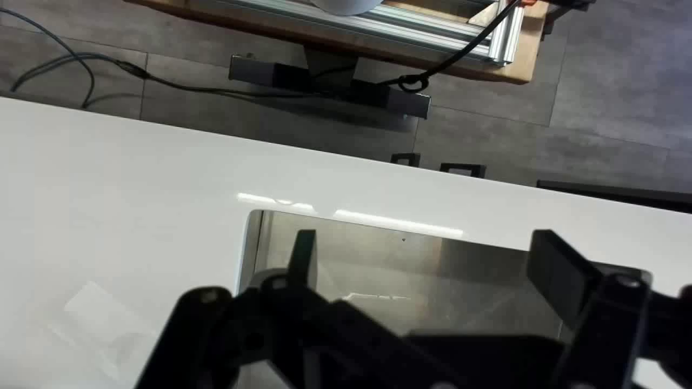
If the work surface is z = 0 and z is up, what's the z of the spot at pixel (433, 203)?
0.0 cm
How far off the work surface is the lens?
51.4 cm
